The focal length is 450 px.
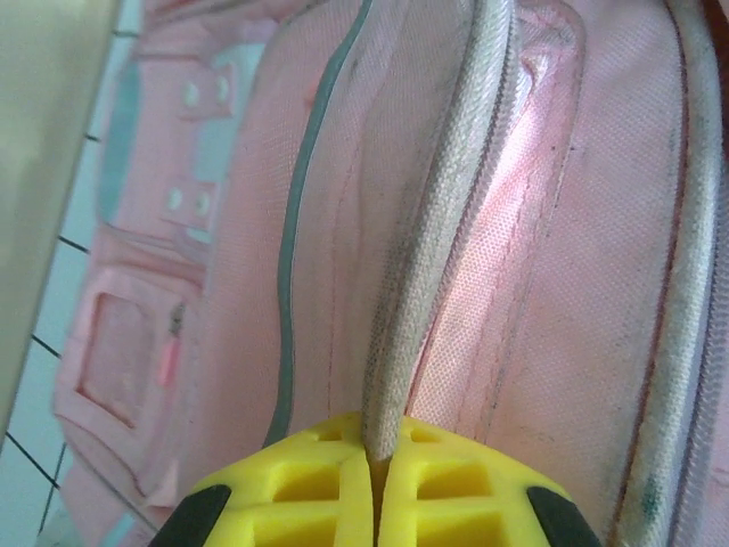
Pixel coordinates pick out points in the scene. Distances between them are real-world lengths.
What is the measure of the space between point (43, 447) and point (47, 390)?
50 mm

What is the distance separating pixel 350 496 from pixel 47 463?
18.02 inches

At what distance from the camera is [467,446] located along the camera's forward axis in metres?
0.076

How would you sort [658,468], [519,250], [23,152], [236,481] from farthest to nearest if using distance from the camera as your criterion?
[23,152] → [519,250] → [658,468] → [236,481]

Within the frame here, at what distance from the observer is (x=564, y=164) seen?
13.9 cm

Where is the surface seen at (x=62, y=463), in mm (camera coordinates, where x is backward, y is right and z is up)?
(-385, -260, -162)

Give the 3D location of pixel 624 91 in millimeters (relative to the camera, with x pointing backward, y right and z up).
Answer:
(-134, 79, 55)

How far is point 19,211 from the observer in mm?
431

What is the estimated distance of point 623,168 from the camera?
131mm

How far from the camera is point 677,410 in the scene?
112mm

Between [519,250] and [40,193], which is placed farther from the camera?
[40,193]

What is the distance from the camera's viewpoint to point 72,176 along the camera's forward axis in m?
0.430

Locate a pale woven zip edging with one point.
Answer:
(437, 215)

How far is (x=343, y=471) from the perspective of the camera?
69 mm

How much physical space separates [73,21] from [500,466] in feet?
1.755

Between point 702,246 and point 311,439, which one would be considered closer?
point 311,439

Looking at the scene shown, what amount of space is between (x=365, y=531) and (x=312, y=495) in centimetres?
2.1

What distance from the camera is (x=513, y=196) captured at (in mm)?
134
